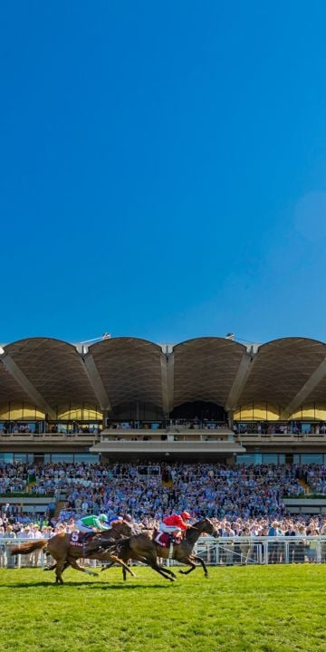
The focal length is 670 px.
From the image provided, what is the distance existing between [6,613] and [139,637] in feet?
7.60

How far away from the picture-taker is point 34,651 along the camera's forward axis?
29.1ft

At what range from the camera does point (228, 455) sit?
46844 mm

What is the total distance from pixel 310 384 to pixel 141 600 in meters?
38.6

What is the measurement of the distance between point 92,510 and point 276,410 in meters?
26.6

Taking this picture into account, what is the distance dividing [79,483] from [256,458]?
15.3 meters

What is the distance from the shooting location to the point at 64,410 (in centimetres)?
5628

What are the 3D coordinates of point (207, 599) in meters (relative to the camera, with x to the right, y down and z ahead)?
(0.75, 4.56, 11.09)

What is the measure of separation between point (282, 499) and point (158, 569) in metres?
25.6

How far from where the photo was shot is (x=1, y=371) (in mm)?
46281

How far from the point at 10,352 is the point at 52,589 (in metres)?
30.8

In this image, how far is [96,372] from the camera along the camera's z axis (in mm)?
45719

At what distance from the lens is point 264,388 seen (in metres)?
52.1

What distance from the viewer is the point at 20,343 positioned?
41.0 m

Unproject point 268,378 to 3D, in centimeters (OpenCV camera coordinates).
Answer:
(776, 383, 4897)

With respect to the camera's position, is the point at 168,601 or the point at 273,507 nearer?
the point at 168,601

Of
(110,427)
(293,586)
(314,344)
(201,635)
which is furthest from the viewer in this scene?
(110,427)

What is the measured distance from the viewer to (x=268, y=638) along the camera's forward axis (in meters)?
9.24

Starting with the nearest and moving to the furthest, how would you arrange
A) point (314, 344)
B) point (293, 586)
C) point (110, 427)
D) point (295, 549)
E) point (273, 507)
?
1. point (293, 586)
2. point (295, 549)
3. point (273, 507)
4. point (314, 344)
5. point (110, 427)

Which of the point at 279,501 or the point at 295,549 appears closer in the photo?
the point at 295,549

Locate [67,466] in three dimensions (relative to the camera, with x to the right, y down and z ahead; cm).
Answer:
(-644, 950, 4491)

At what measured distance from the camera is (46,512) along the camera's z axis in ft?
116

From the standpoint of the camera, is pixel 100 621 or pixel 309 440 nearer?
pixel 100 621
